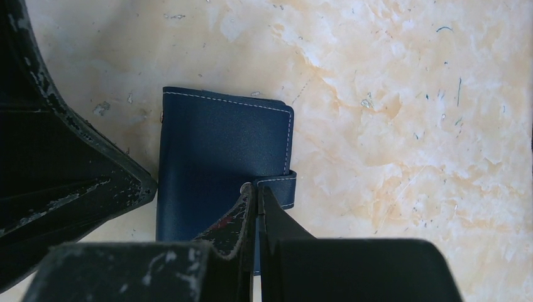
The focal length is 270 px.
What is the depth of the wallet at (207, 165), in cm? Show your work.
Actual span ≈ 8.1 cm
Opposite edges: (159, 163), (291, 170)
Apparent span = √((291 - 159)² + (170 - 163)²) = 132 px
Distance from the camera = focal length · actual span / apparent span = 270 · 8.1 / 132 = 16.6 cm
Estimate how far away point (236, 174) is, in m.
0.161
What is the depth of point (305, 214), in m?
0.190
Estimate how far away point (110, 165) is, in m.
0.109
